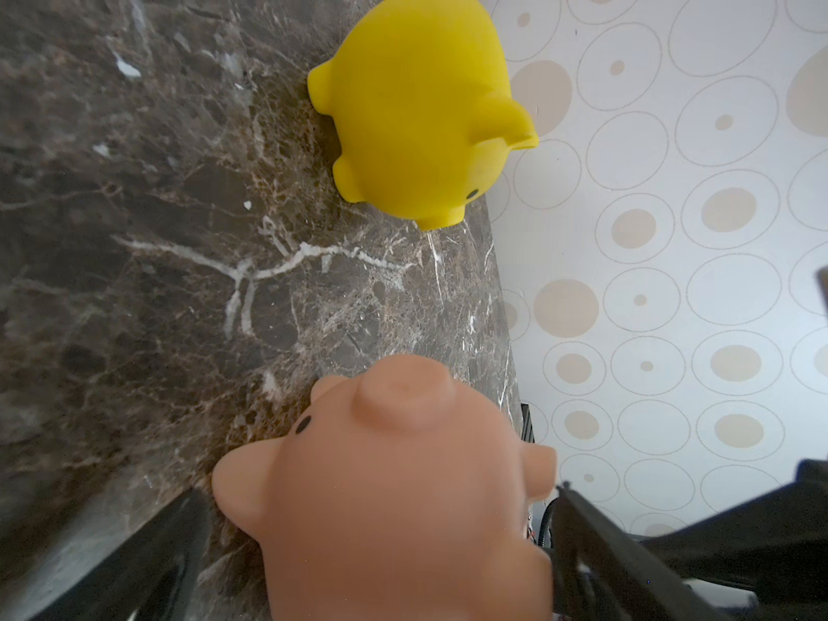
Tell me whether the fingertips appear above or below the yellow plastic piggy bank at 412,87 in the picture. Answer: below
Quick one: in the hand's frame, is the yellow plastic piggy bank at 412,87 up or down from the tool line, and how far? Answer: up: 4.0 in
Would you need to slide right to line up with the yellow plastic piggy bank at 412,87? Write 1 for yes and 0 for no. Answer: 1
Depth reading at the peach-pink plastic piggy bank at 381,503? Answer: 3.7 in
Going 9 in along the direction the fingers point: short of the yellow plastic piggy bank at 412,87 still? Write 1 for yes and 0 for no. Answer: 0
